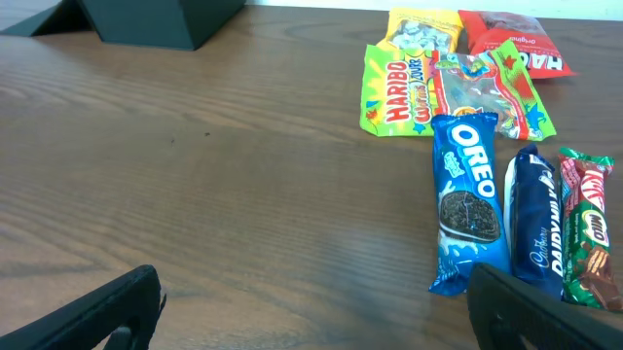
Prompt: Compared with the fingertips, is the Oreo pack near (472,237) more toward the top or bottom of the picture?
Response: top

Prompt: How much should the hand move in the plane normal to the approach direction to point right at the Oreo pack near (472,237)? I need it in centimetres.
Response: 10.2cm to the right, 4.7cm down

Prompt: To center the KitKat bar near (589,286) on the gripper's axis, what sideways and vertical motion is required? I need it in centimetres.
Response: 17.8cm to the right, 7.7cm down

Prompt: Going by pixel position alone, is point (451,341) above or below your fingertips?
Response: below

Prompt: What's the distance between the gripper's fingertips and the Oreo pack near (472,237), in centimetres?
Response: 14.4cm

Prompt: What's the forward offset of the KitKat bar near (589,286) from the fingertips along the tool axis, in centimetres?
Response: 8.1cm

